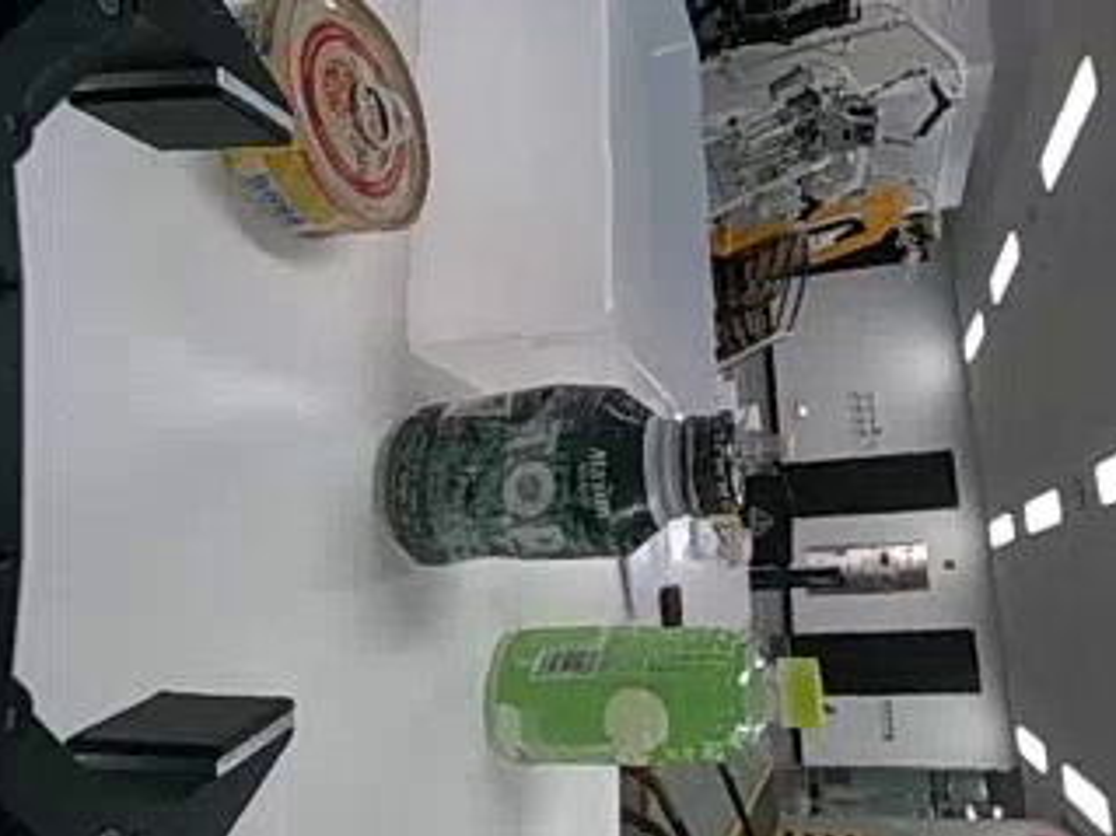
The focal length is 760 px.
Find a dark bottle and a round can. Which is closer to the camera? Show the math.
Dark bottle: pixel (547, 473), depth: about 27.1 cm
Round can: pixel (341, 183), depth: about 23.3 cm
Comparison: 23.3 < 27.1
Answer: round can
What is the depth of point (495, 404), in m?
0.295
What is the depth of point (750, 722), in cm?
34.9
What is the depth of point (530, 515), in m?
0.270
